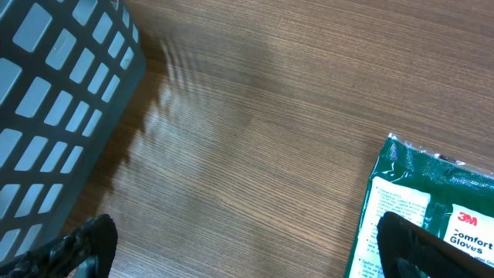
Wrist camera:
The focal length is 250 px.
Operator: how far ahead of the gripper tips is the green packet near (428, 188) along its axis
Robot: 121 millimetres
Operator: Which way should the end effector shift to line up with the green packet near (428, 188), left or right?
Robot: right
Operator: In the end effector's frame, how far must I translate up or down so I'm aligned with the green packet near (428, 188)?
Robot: 73 millimetres down
